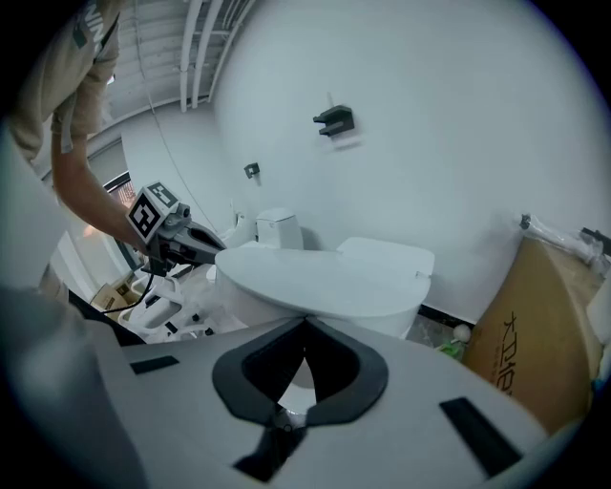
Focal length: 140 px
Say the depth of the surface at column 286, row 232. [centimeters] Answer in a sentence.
Measured from the camera, the surface at column 286, row 232 is 96.6 cm away.
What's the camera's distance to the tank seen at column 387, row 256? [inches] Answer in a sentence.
The tank seen at column 387, row 256 has a depth from the camera of 20.5 in.
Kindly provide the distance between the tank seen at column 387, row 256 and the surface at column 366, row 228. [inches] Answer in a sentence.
A string stretched from the tank seen at column 387, row 256 to the surface at column 366, row 228 would measure 11.8 in.
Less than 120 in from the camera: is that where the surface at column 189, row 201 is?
Yes.
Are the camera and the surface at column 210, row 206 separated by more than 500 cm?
No.
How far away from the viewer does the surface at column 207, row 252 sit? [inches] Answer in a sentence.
In camera coordinates, the surface at column 207, row 252 has a depth of 8.8 in.
